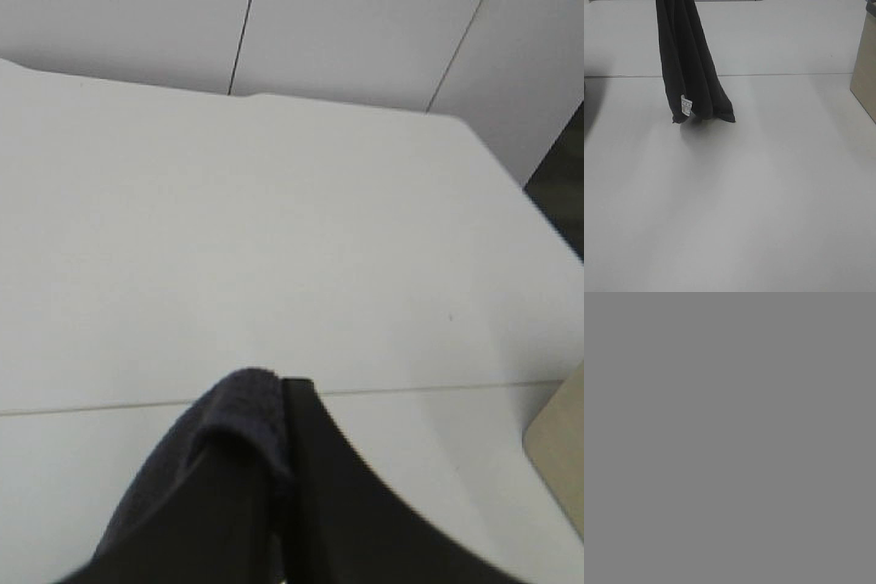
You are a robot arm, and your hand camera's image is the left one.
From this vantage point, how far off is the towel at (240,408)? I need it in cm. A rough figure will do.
10 cm
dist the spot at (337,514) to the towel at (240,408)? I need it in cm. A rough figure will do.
3 cm
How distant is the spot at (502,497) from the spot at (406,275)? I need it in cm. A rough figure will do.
28 cm
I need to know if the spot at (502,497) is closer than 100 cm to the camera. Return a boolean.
true
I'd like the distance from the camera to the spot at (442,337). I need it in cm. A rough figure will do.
69 cm
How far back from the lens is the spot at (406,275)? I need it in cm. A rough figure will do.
75 cm
